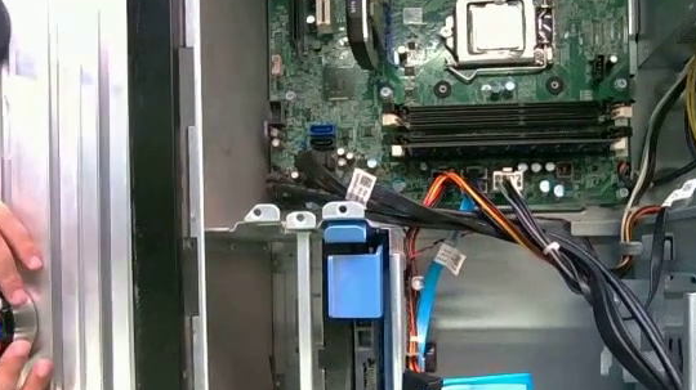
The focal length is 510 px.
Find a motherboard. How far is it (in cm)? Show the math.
Location: (420, 63)
Edge pixels: (270, 80), (630, 80)
Size in pixels = 630 - 270 = 360 px
Physical size ≈ 24.4 cm
Distance = focal length * physical size / size in pixels = 510 * 24.4 / 360 = 34.6 cm
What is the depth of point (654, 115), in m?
0.332
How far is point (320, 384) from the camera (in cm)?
22.2
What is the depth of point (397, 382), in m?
0.220
